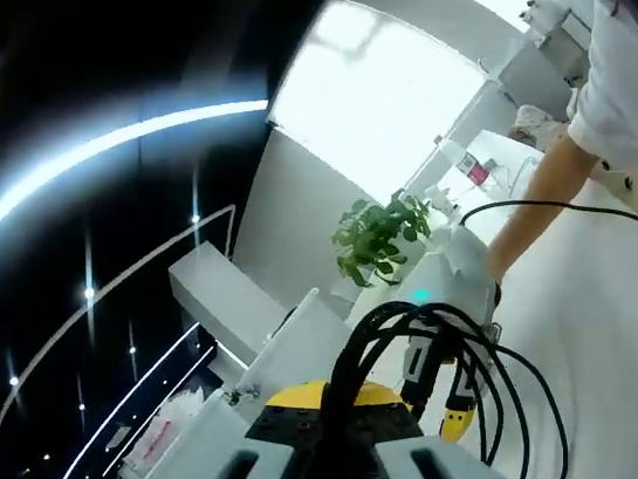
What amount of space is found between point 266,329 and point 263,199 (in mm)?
1812

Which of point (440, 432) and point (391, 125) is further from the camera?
point (391, 125)

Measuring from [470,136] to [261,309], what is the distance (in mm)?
3012

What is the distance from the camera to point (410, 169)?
7.670 feet

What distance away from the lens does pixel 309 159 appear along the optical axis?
2838mm

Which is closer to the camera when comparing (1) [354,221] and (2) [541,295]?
(2) [541,295]

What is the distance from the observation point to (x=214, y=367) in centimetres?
489.7

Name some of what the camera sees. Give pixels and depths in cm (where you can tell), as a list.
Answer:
- coiled cable (470, 361)
- leafy potted plant (379, 233): 88.7 cm

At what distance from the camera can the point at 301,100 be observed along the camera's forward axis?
8.269 feet

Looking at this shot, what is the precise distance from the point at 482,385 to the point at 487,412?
67 millimetres

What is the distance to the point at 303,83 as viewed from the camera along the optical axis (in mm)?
2399

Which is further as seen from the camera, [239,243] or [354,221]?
[239,243]

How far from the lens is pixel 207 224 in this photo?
3.383 m

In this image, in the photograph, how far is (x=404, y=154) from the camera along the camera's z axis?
7.507 ft

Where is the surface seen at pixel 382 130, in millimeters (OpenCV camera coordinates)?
(623, -1121, 2282)

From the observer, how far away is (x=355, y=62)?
203.4 centimetres

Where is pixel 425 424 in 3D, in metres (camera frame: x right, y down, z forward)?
(0.142, 0.251, 0.242)

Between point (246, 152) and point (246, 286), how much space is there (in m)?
1.768
